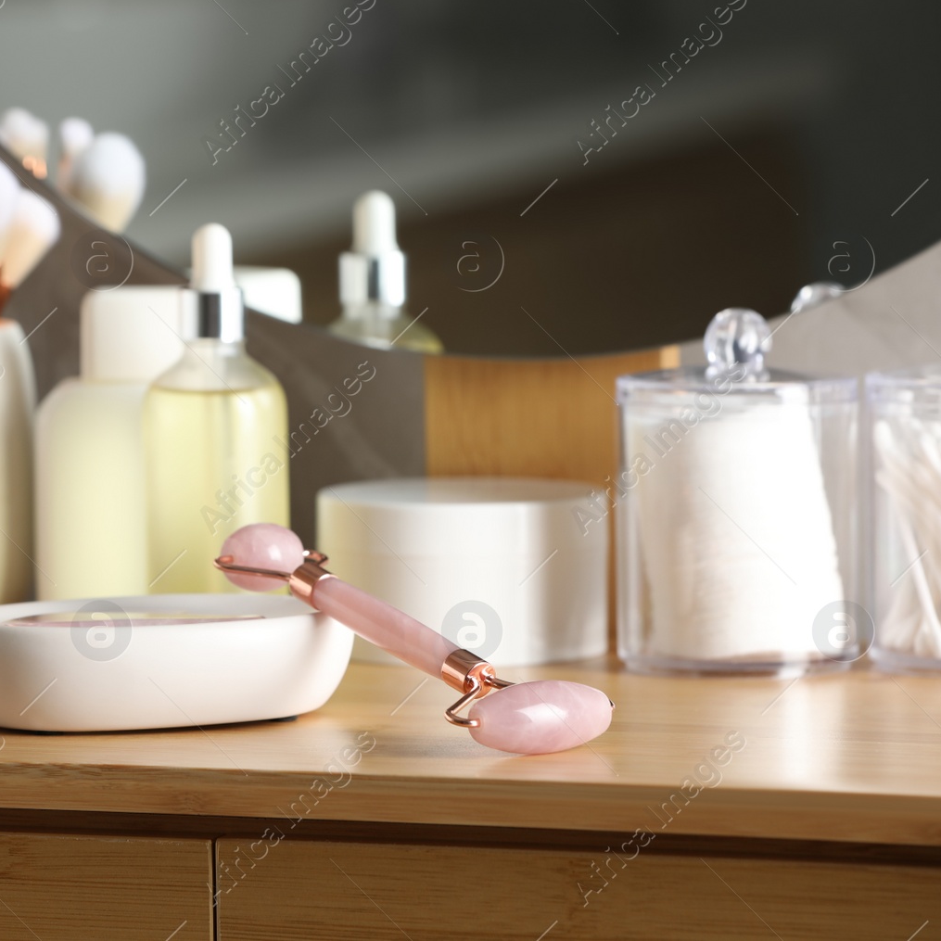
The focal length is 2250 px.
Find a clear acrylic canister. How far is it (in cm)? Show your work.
Location: (737, 515)
Edge pixels: (734, 310), (737, 671)
Size in the image = √((737 − 734)² + (671 − 310)²) = 361 px
Physical size ≈ 12.3 cm
Distance = focal length × physical size / size in the image = 2250 × 12.3 / 361 = 76.7 cm
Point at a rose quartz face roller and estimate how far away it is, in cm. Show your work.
Location: (423, 651)
Edge pixels: (227, 540), (589, 740)
Size in the image = √((589 − 227)² + (740 − 540)²) = 414 px
Physical size ≈ 12.7 cm
Distance = focal length × physical size / size in the image = 2250 × 12.7 / 414 = 69.0 cm
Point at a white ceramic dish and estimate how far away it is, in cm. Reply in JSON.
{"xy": [141, 663], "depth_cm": 68.6}
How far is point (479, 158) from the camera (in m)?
0.859
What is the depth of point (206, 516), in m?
0.813
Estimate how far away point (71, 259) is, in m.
0.949
